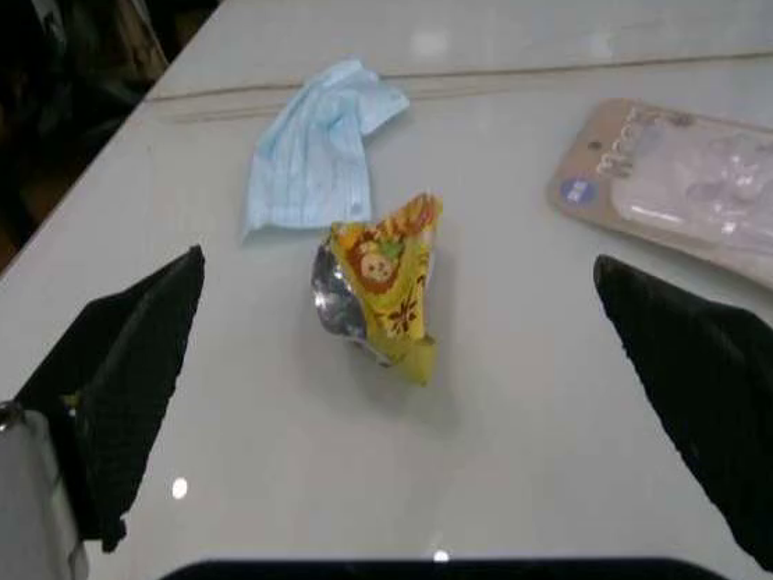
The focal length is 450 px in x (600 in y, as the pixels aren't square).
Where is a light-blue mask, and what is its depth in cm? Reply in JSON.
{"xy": [308, 183], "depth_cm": 31.1}
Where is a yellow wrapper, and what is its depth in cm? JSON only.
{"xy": [383, 257], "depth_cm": 25.0}
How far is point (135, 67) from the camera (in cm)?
190.8
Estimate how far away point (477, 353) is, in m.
0.23
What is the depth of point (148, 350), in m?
0.09
